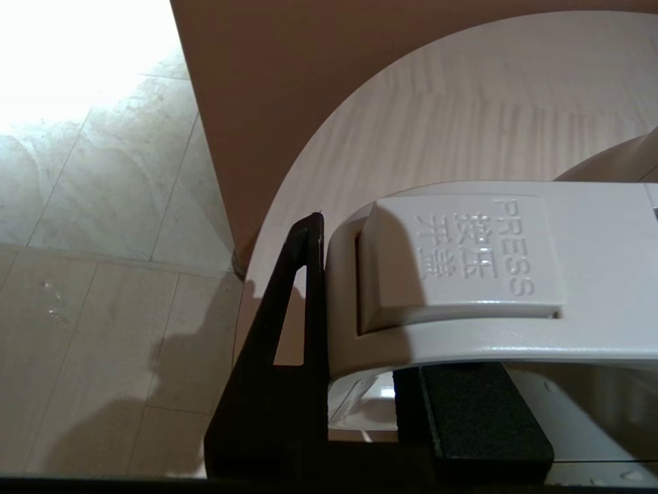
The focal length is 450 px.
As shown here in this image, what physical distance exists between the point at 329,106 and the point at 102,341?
2.680 ft

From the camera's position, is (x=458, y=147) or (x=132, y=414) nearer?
(x=458, y=147)

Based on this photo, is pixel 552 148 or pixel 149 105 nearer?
pixel 552 148

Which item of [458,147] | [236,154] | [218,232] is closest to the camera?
[458,147]

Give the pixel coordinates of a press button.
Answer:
(493, 274)

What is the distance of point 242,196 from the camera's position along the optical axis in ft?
2.543

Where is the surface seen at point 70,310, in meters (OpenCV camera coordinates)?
(-0.624, 0.153, 1.048)

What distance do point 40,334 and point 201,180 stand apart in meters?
0.551

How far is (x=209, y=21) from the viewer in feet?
1.500

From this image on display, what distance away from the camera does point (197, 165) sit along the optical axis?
49.07 inches

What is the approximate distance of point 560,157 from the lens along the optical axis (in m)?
0.324

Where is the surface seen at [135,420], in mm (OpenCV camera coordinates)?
(-425, 381, 954)

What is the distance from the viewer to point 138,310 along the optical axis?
1058 millimetres

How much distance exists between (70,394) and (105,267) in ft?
1.010

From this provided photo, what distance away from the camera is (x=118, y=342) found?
1023mm

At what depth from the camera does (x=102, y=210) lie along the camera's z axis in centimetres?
117.6

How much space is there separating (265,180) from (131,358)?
23.05 inches

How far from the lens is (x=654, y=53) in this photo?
0.381 metres
